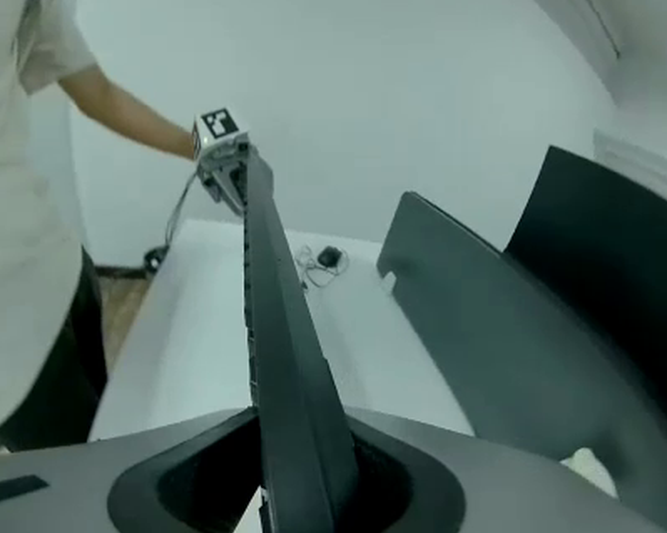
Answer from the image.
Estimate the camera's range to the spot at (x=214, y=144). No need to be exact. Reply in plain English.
36 cm, roughly.
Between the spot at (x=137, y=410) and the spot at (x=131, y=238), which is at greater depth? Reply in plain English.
The spot at (x=131, y=238) is farther.
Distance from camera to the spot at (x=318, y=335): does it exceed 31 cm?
Yep.
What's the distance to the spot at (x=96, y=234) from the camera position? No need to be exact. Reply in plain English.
About 117 cm.
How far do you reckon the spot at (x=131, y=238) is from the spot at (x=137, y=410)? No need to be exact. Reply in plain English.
Somewhere around 144 cm.
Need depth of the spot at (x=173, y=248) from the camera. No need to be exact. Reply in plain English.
About 59 cm.
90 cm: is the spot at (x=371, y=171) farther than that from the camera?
Yep.
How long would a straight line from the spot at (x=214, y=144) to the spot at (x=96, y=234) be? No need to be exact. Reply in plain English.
The distance is about 152 cm.
